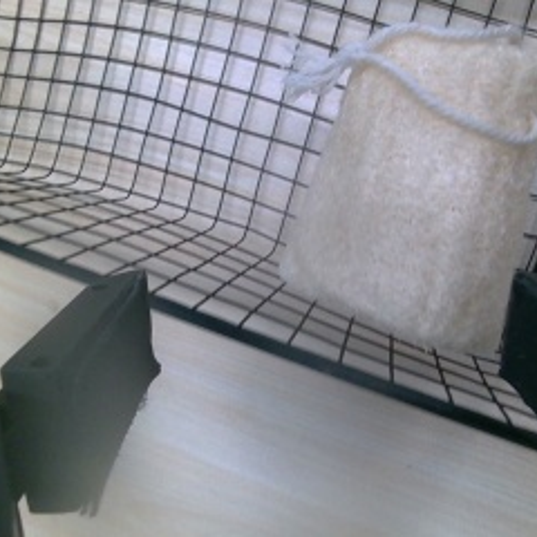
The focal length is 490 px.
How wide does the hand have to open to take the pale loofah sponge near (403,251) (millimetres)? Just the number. 52
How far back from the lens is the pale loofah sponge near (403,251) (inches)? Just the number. 4.6
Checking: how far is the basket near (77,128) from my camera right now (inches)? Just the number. 8.3
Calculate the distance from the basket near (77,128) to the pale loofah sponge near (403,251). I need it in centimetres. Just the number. 16.2
